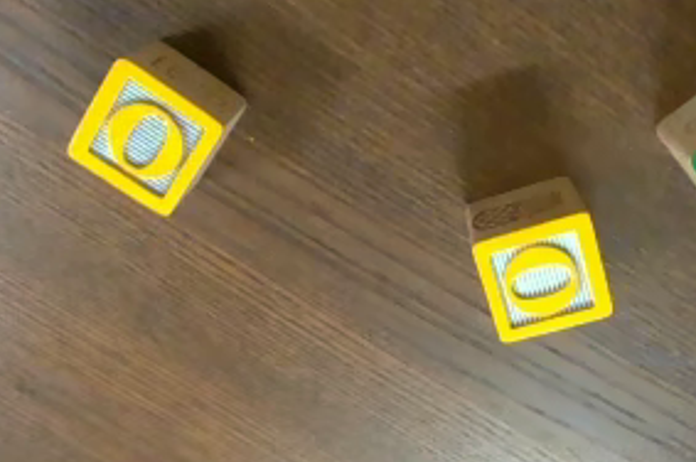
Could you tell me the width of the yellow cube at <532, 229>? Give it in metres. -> 0.030
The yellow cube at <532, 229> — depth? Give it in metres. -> 0.199
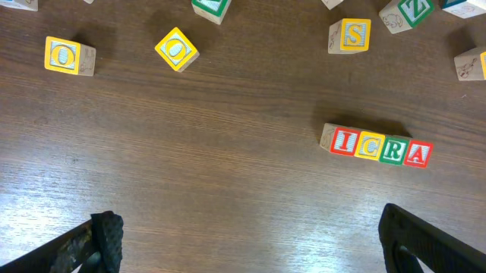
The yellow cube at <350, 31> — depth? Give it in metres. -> 0.250
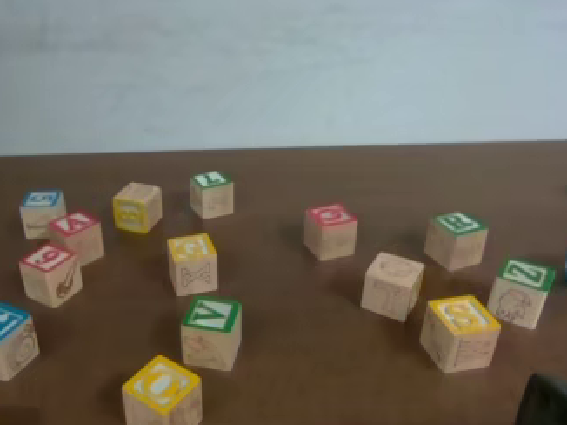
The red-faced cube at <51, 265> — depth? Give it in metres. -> 0.395
